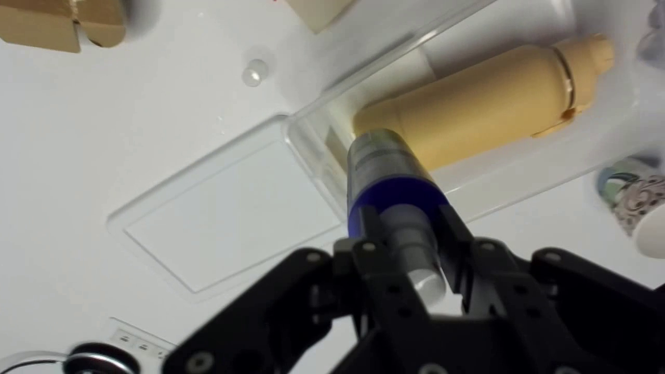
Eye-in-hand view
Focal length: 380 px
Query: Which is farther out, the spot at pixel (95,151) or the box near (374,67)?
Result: spot at pixel (95,151)
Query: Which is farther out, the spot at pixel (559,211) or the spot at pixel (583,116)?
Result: spot at pixel (559,211)
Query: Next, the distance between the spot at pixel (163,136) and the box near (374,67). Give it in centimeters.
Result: 28.0
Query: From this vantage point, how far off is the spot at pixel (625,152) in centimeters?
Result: 47.8
